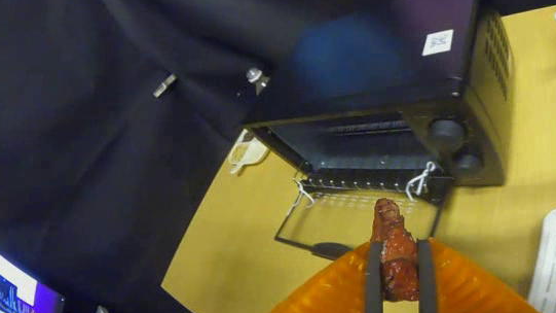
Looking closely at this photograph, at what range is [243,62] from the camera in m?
1.108

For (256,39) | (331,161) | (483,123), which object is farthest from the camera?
(256,39)

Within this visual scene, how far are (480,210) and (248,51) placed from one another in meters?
0.912

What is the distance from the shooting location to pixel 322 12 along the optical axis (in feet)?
2.712

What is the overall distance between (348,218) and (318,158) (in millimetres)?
133

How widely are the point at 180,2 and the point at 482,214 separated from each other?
1.051 metres

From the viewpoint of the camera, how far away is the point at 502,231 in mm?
310

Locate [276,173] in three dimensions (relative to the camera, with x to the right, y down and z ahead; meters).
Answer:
(-0.003, 0.040, 0.704)

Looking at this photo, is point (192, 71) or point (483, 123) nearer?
point (483, 123)

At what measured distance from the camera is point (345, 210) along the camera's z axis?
0.508m

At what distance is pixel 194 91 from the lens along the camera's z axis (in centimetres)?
125.4

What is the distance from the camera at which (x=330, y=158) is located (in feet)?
1.881

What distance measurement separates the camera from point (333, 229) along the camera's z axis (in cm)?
50.3

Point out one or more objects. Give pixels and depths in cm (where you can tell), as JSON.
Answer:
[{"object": "toaster oven", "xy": [397, 95], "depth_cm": 29.1}, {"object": "orange plate", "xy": [484, 302], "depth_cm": 7.7}, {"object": "food", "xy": [397, 254]}]

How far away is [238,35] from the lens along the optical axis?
995 millimetres

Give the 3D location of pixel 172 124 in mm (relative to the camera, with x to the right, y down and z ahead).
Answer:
(-419, -125, 1265)

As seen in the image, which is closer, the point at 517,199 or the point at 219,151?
the point at 517,199

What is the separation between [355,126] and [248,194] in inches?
12.42
